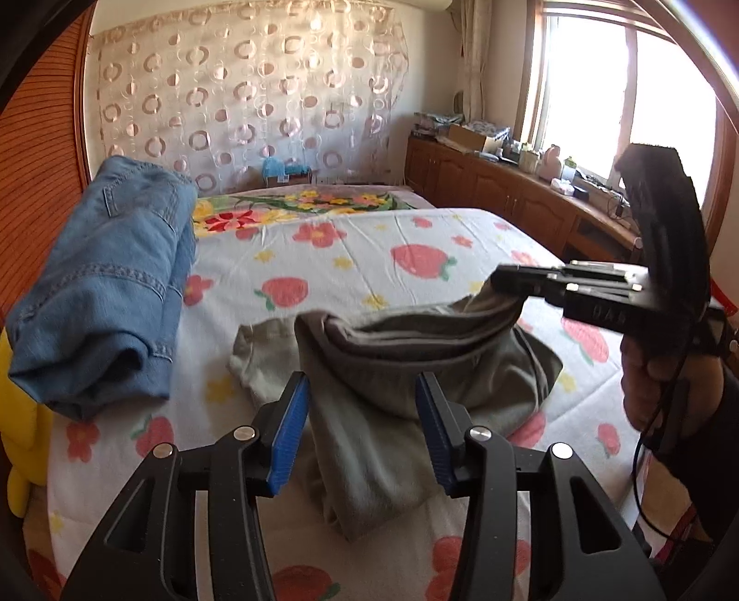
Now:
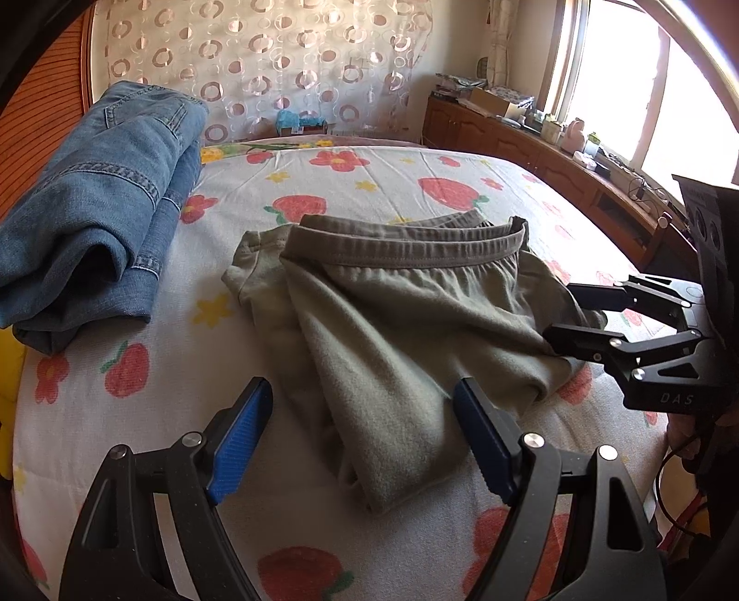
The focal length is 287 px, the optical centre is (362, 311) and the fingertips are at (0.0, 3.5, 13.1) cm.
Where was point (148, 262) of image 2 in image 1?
[163, 349]
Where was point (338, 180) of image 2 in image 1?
[317, 257]
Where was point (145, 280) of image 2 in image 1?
[162, 366]
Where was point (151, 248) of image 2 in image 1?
[163, 336]
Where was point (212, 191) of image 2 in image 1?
[207, 271]
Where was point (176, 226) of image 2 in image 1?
[180, 310]
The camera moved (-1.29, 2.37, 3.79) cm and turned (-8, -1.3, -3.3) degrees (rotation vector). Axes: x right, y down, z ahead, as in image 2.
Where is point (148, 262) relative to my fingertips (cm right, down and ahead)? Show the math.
Match in image 1: (163, 349)
Lens distortion: too large to triangulate
Depth ≈ 12.8 cm
Right of the camera ≈ -12.2 cm
Down from the camera ≈ -2.8 cm
Offset = (right, down, depth) − fingertips = (-12.2, -2.8, 12.8) − (0.0, 3.5, 13.1) = (-12.2, -6.3, -0.3) cm
Between the fingers? no
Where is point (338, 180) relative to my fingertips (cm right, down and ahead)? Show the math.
Match in image 1: (317, 257)
Lens distortion: too large to triangulate
Depth ≈ 24.8 cm
Right of the camera ≈ -2.3 cm
Down from the camera ≈ -12.3 cm
Offset = (right, down, depth) − fingertips = (-2.3, -12.3, 24.8) − (0.0, 3.5, 13.1) = (-2.3, -15.8, 11.7) cm
Between the fingers? no
